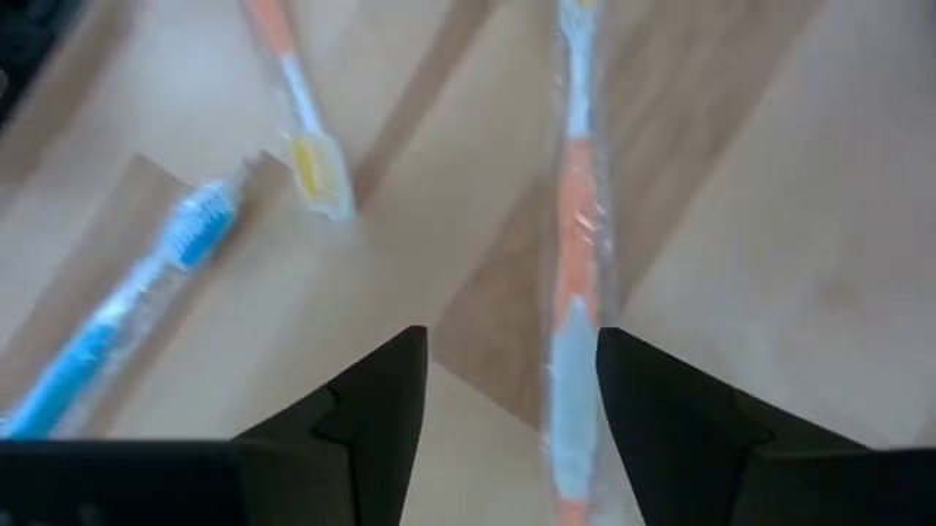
Prompt: In the camera image, which way should you move to go from the blue toothbrush at (132,316) toward the orange-and-white wrapped toothbrush at (575,278), left or right?
Response: right

Prompt: To move the view from the orange-and-white wrapped toothbrush at (575,278) over to the blue toothbrush at (132,316), should the frame pan right or left?
Response: left

